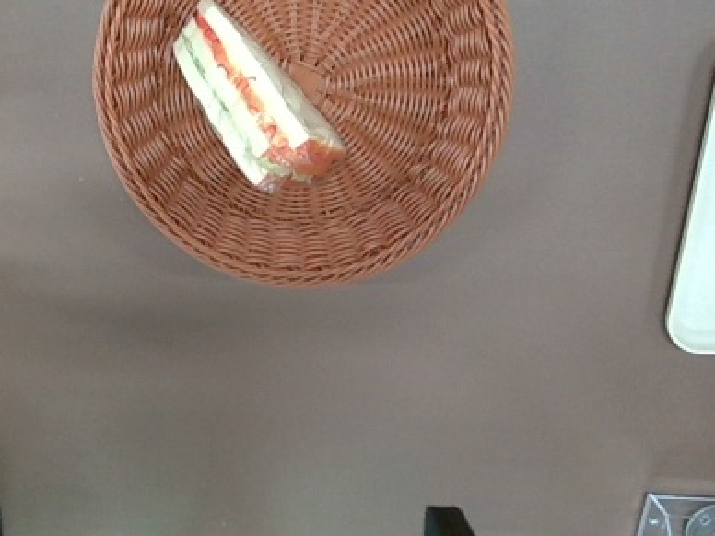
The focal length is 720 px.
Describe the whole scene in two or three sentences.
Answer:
A round, reddish-brown wicker basket sits on a plain grey surface with a wrapped sandwich inside it. Part of a white, round-cornered object shows at the right edge, and part of a clear or silvery object is in the bottom right corner. A small dark shape pokes in at the bottom edge.
Estimate how far the surface at (41,159) lies from the sandwich at (253,98) in the physical scene. I need it in mm.
Answer:
212 mm
Judge whether the surface at (148,492) lies more than 300 mm away from the camera. (Y/N)
Answer:
Y
please estimate depth for the sandwich at (253,98)
I need it in mm.
Answer:
456 mm
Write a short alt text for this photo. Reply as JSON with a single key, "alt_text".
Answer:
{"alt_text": "A wrapped sandwich in a round wicker basket on a grey surface, seen from above"}
Which object has the greater depth, the surface at (579,511) or the basket at (304,67)?
Answer:
The surface at (579,511)
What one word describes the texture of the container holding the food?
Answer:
Woven
